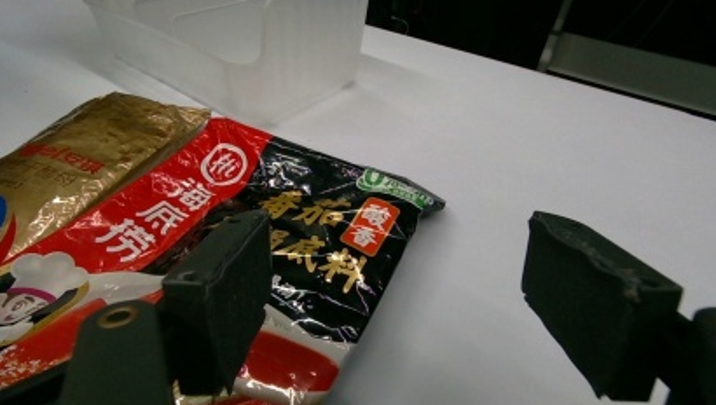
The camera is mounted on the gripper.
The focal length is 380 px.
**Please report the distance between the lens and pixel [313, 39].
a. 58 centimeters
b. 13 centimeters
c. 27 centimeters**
c. 27 centimeters

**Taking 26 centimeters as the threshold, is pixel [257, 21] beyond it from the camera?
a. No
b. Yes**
b. Yes

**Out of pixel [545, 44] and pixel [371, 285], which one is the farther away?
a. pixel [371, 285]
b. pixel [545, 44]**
b. pixel [545, 44]

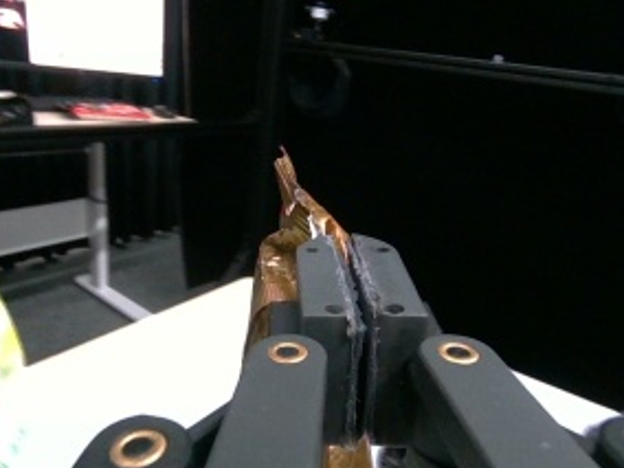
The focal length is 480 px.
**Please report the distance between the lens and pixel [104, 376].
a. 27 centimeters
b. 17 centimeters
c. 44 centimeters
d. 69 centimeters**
c. 44 centimeters

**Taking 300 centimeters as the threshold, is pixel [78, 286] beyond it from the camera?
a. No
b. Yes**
a. No

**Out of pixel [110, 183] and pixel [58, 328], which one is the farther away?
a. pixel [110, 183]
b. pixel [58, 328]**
a. pixel [110, 183]

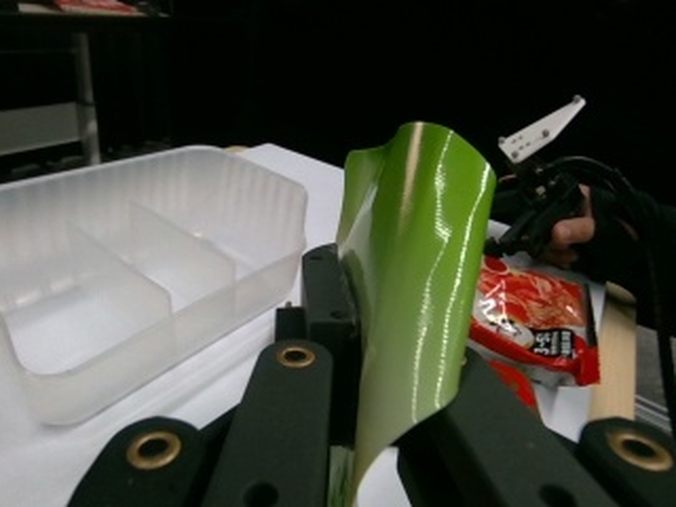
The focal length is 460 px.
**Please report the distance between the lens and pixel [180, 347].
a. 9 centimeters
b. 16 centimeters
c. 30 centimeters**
c. 30 centimeters

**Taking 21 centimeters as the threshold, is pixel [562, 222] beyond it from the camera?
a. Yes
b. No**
a. Yes

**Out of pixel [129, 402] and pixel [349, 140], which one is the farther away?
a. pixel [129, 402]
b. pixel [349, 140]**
b. pixel [349, 140]

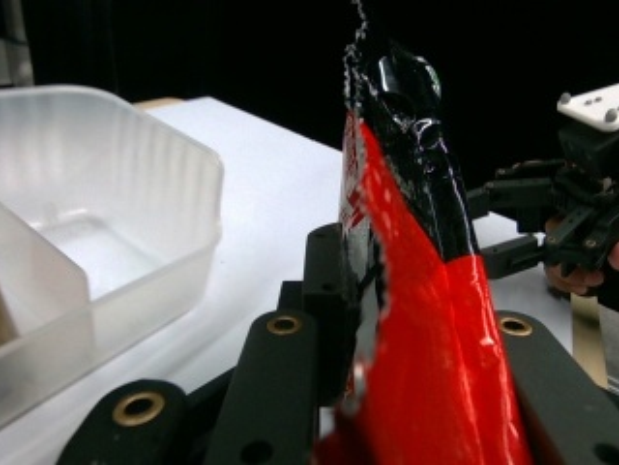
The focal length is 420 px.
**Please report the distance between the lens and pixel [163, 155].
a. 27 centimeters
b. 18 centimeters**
a. 27 centimeters

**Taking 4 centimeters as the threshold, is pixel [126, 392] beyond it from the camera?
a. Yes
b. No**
a. Yes

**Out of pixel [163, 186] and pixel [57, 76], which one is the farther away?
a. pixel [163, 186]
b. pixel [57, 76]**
b. pixel [57, 76]

